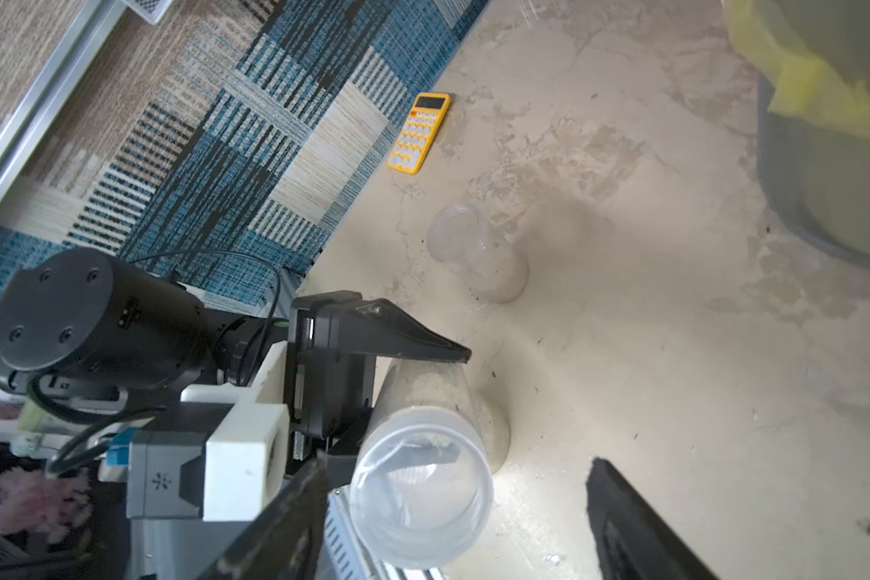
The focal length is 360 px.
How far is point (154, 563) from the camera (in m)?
0.677
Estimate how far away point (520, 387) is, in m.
0.400
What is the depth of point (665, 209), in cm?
37.6
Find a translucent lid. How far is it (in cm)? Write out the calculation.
Position in the image: (422, 478)
Opposite edges: (354, 470), (490, 505)
Apparent size = sqrt((490 - 354)^2 + (505 - 470)^2) = 140 px
Real size: about 5.2 cm
Depth = focal length * real size / apparent size = 360 * 5.2 / 140 = 13.4 cm
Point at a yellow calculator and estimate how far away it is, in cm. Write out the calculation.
Position in the image: (429, 108)
Opposite edges: (400, 170), (436, 93)
Apparent size = sqrt((436 - 400)^2 + (170 - 93)^2) = 85 px
Real size: about 14.1 cm
Depth = focal length * real size / apparent size = 360 * 14.1 / 85 = 59.7 cm
